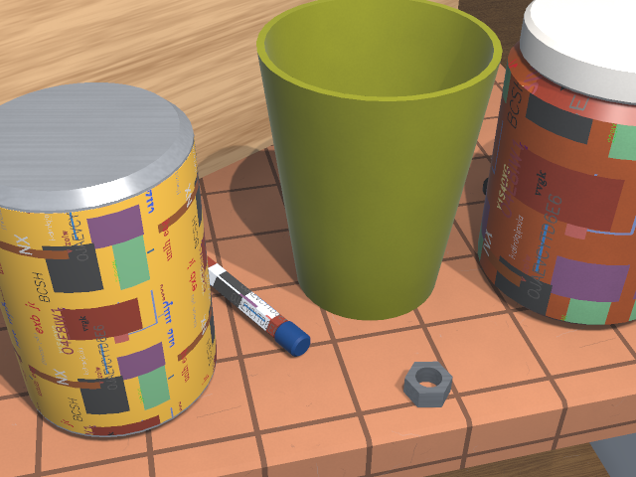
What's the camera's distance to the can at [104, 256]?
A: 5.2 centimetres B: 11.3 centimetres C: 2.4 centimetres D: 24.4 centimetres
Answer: D
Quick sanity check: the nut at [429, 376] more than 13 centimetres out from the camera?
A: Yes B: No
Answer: A
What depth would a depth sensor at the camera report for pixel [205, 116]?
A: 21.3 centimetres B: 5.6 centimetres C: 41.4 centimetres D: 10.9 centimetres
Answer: C
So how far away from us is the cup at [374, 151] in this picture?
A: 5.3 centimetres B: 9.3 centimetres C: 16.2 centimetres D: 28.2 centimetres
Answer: D
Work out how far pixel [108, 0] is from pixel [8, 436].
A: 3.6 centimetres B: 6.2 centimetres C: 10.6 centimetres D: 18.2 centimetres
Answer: D
